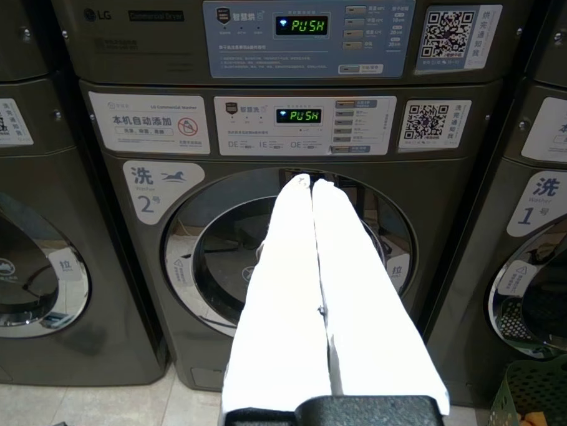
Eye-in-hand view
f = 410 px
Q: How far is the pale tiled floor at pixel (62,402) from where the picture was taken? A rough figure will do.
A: Its depth is about 1241 mm.
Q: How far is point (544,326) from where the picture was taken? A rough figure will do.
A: Its depth is about 954 mm.
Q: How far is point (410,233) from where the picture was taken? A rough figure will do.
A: Its depth is about 827 mm.
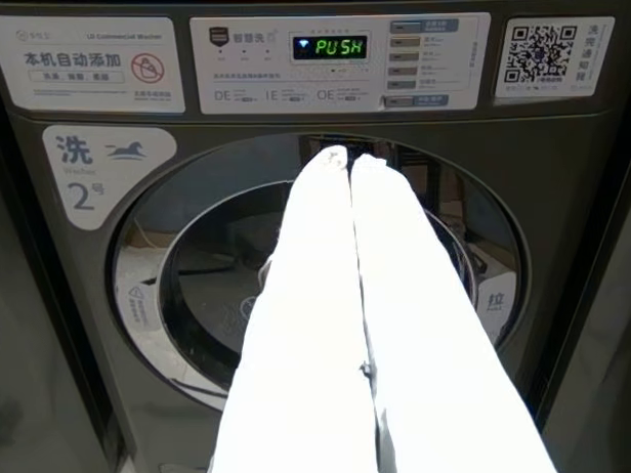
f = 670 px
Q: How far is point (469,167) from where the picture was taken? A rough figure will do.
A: Its depth is about 749 mm.
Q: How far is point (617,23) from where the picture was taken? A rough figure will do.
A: Its depth is about 641 mm.
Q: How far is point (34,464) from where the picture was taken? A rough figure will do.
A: Its depth is about 1211 mm.
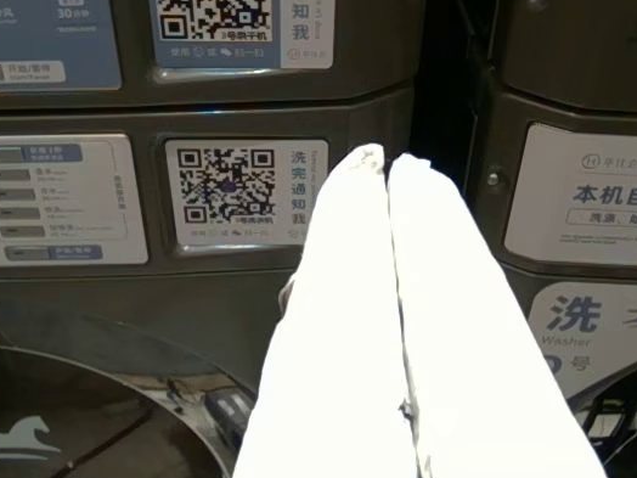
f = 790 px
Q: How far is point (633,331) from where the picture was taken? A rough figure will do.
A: Its depth is about 594 mm.
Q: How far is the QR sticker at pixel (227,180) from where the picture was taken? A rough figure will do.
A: Its depth is about 506 mm.
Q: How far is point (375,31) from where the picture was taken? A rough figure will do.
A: Its depth is about 448 mm.
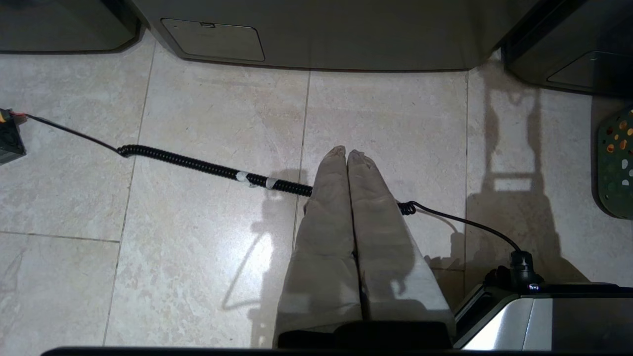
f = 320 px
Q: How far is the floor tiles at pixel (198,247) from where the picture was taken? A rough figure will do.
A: Its depth is about 633 mm.
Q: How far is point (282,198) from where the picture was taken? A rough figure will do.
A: Its depth is about 644 mm.
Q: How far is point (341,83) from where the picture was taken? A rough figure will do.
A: Its depth is about 680 mm.
